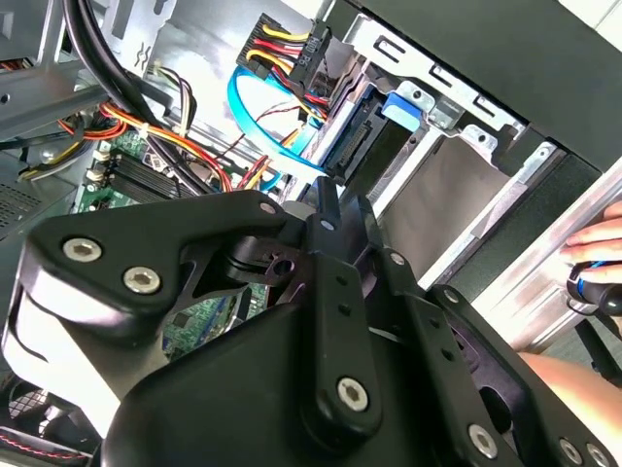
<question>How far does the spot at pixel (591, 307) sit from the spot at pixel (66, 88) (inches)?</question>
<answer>20.2</answer>
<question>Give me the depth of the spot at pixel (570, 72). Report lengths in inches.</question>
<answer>5.5</answer>
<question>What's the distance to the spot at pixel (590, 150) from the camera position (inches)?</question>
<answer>6.1</answer>
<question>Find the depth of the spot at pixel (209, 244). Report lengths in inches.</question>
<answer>3.7</answer>
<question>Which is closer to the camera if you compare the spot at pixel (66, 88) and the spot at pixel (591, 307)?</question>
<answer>spot at pixel (66, 88)</answer>
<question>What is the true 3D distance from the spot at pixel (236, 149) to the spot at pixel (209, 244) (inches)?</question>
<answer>10.2</answer>
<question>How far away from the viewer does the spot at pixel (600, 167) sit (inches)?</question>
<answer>6.2</answer>
